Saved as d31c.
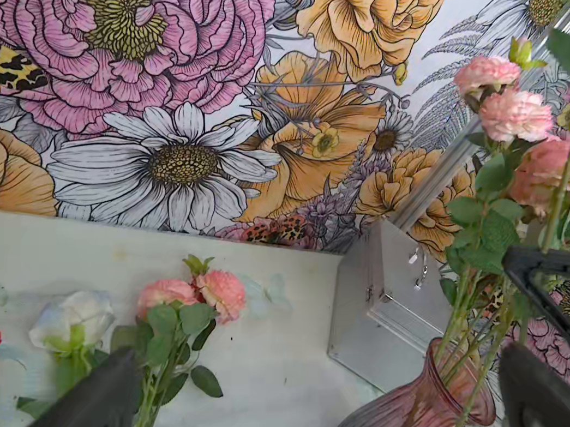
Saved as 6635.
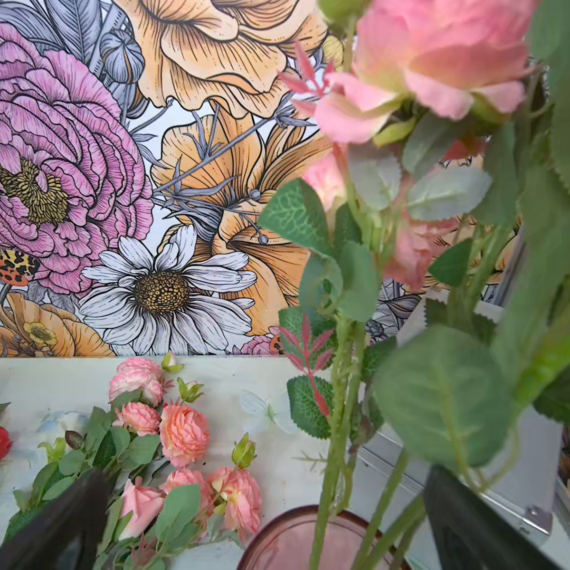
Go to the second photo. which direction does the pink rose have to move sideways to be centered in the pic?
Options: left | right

right

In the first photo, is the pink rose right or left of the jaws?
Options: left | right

right

